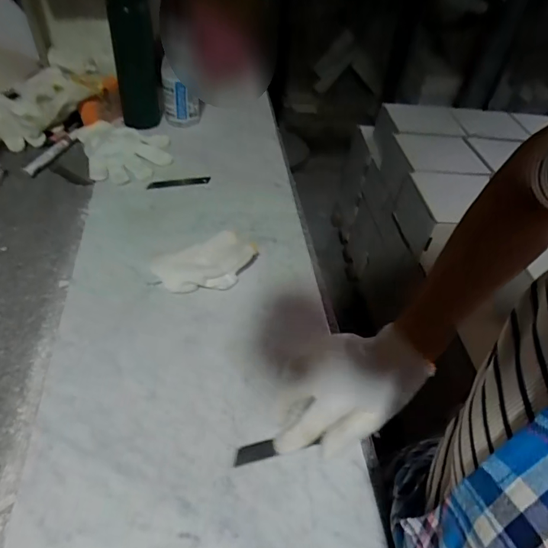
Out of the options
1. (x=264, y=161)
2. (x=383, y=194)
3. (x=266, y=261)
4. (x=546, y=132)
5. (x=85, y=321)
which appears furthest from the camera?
(x=383, y=194)

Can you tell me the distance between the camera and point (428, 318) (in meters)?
0.421

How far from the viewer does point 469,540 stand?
0.598ft

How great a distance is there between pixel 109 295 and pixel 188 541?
28.7cm

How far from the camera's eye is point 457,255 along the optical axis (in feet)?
1.399

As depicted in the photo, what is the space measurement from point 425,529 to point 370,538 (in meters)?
0.170

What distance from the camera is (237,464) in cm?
40.1

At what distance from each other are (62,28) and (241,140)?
0.545 meters

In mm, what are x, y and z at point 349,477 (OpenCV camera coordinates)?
(70, 188, 405)

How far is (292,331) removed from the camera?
503 millimetres

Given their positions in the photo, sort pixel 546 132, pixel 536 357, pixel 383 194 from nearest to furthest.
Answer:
1. pixel 536 357
2. pixel 546 132
3. pixel 383 194

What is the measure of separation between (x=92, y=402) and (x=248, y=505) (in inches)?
7.06

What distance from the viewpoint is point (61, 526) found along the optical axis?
0.352 metres

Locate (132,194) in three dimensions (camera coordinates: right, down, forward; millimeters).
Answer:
(-217, -122, 673)

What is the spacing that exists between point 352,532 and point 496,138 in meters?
1.365

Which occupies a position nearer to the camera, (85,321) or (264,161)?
(85,321)

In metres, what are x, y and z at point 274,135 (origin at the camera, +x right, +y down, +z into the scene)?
(0.002, -0.264, 0.839)

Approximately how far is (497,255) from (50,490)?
0.445m

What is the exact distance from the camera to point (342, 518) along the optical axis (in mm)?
380

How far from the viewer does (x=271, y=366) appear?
478 mm

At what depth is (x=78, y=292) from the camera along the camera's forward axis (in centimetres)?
53.1

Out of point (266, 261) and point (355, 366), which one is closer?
point (355, 366)

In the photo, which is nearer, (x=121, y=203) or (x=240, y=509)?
(x=240, y=509)
